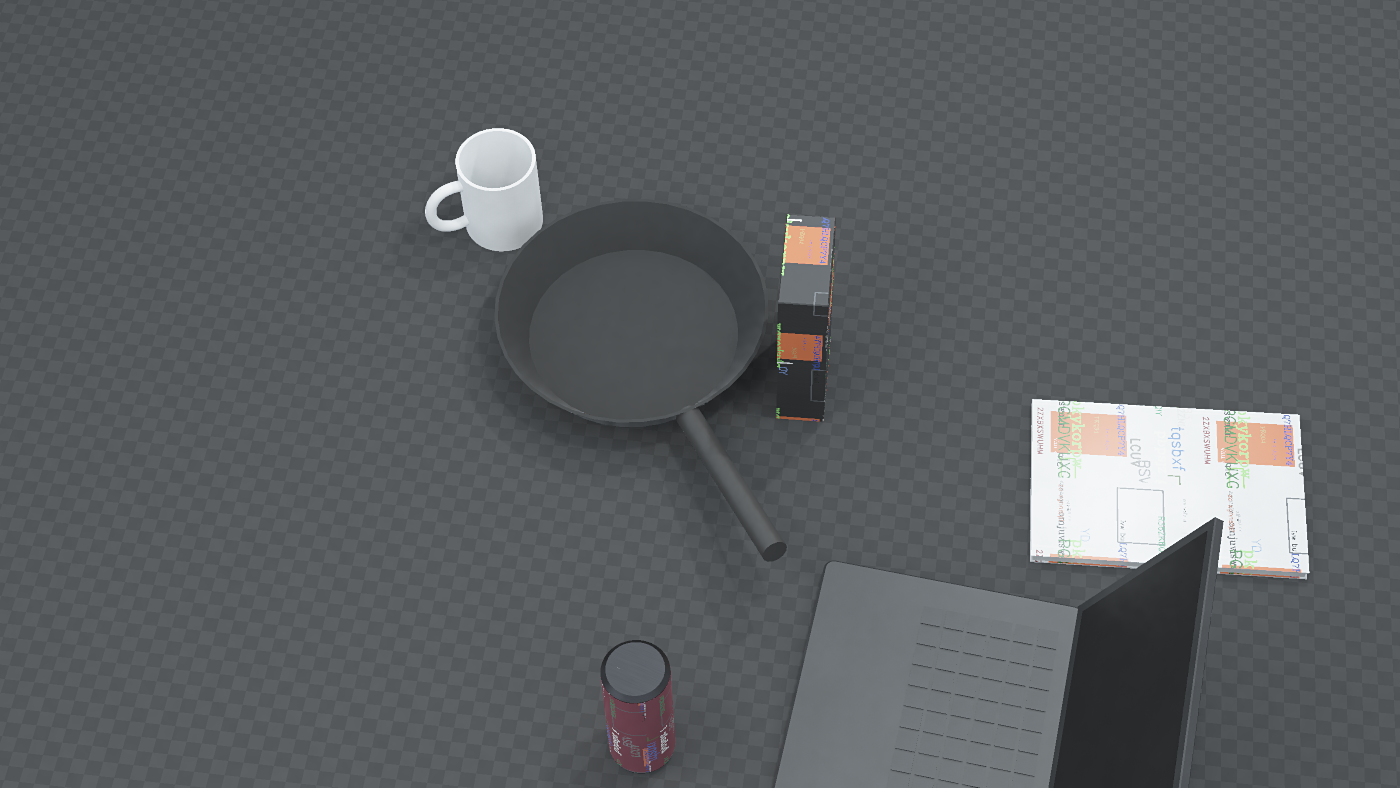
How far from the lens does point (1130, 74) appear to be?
7.512ft

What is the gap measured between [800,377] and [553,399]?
0.214m

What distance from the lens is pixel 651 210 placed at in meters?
2.163

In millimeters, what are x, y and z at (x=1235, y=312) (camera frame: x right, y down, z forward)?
(477, -73, 2135)

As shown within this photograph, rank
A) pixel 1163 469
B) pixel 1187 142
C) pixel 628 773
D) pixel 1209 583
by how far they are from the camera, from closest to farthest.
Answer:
pixel 1209 583, pixel 628 773, pixel 1163 469, pixel 1187 142

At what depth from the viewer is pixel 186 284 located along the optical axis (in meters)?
2.175

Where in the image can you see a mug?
[494, 191]

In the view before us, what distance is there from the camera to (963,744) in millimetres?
1896

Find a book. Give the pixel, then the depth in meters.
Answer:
[1166,485], 2.025 meters

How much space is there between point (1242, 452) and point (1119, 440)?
0.104 meters

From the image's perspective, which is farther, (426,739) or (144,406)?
(144,406)

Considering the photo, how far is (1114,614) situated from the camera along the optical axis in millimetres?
1893

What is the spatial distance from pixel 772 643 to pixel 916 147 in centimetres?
53.8

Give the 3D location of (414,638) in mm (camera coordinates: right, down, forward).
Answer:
(-235, 201, 1972)

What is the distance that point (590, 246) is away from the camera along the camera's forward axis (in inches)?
85.54

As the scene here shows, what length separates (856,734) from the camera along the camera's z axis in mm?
1904

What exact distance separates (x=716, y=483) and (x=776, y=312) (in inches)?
8.66

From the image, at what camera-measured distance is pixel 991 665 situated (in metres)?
1.934

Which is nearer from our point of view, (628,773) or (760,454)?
(628,773)
